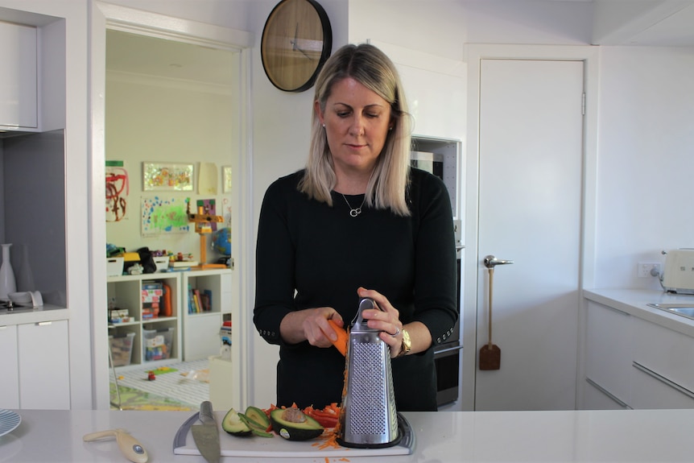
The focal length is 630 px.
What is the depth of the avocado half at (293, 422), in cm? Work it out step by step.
Opposite edges: (270, 410), (315, 438)
Physical span ≈ 9.4 cm
Span in the image = √((315 − 270)² + (438 − 410)²) = 53 px
Depth = focal length × physical span ÷ span in the image = 630 × 9.4 ÷ 53 = 111.7 cm
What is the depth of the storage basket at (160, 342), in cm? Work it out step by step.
Opposite edges: (158, 329), (158, 360)
Physical span ≈ 27.0 cm
Span in the image = 360 − 329 = 31 px
Depth = focal length × physical span ÷ span in the image = 630 × 27.0 ÷ 31 = 548.7 cm
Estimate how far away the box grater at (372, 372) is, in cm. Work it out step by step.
Opposite edges: (367, 297), (367, 448)
Physical span ≈ 26.2 cm
Span in the image = 448 − 297 = 151 px
Depth = focal length × physical span ÷ span in the image = 630 × 26.2 ÷ 151 = 109.3 cm
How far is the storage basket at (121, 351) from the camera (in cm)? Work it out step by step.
Opposite edges: (126, 333), (126, 365)
Physical span ≈ 26.7 cm
Span in the image = 365 − 333 = 32 px
Depth = focal length × physical span ÷ span in the image = 630 × 26.7 ÷ 32 = 525.7 cm
